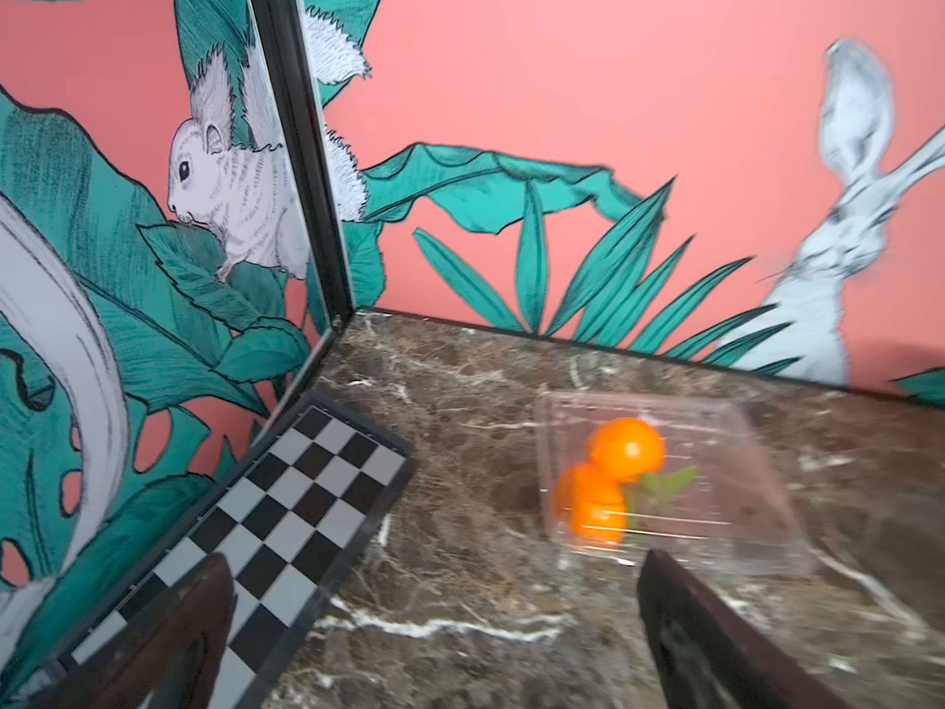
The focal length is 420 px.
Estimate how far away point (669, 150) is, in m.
0.395
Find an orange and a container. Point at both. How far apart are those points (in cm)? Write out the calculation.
Orange: at (625, 447), depth ≈ 32.1 cm
Container: at (728, 527), depth ≈ 33.3 cm
Gap across the image ≈ 10.9 cm
Depth gap = 33.3 - 32.1 = 1.2 cm
Total distance = sqrt(gap across the image^2 + depth gap^2) = sqrt(10.9^2 + 1.2^2) = 11.0 cm
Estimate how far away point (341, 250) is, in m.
0.564
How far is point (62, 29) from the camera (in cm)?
24.8
